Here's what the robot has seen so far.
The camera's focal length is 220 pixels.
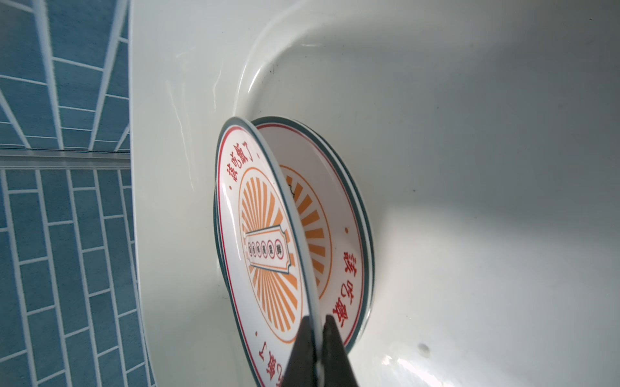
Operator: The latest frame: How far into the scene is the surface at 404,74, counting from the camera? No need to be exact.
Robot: 103 millimeters.
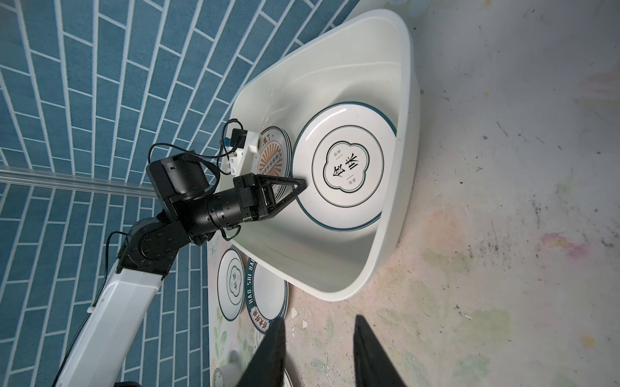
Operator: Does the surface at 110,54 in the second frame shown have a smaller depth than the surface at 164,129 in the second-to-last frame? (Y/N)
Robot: N.
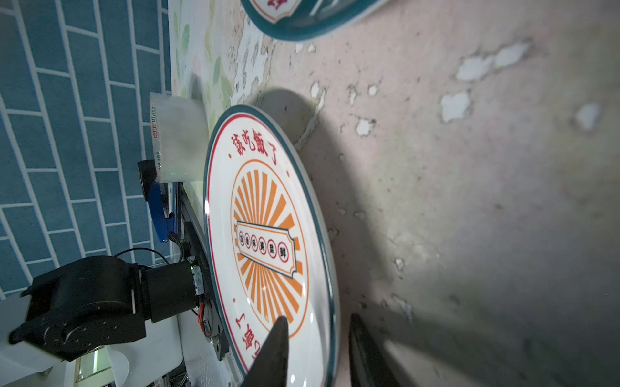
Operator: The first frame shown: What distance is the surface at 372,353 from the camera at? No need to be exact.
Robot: 143 millimeters.
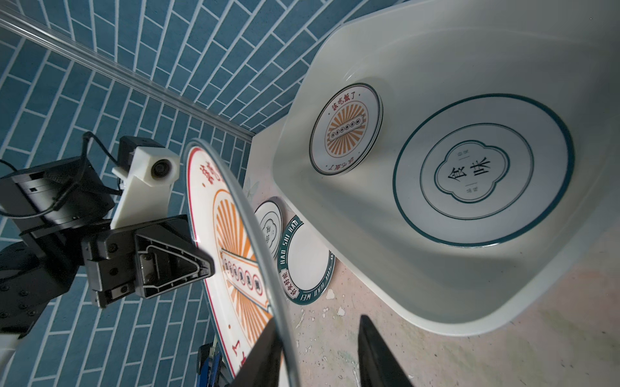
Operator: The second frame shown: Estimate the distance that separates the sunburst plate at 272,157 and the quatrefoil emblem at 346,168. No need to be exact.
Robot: 223 millimeters.
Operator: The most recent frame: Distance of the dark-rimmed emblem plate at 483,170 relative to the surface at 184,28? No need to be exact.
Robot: 625 millimeters.
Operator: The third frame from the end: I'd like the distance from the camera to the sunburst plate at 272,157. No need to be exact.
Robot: 510 millimeters.
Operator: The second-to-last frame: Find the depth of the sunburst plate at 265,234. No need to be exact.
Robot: 145 millimeters.
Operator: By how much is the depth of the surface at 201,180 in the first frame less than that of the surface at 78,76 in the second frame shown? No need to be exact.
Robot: 221 millimeters.
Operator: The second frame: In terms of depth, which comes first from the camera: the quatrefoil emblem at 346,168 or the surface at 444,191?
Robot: The surface at 444,191.
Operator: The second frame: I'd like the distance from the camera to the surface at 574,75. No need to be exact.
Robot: 195 millimeters.
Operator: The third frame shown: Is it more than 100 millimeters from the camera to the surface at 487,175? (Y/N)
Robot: N.
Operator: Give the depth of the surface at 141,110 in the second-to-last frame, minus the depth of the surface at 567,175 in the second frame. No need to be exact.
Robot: 237 millimeters.
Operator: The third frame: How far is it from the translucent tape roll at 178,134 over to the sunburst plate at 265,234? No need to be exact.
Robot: 164 millimeters.
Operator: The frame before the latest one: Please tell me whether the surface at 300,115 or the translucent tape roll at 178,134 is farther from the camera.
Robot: The translucent tape roll at 178,134.
